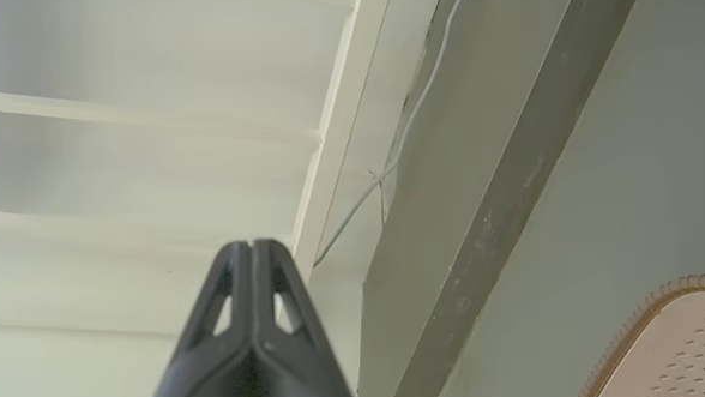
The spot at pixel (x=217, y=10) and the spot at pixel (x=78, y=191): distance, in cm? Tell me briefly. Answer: approx 41.6 centimeters
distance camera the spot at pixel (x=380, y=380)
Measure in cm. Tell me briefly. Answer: About 102.0 centimeters.
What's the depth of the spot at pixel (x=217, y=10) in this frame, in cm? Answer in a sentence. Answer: It's about 93.9 centimeters away.
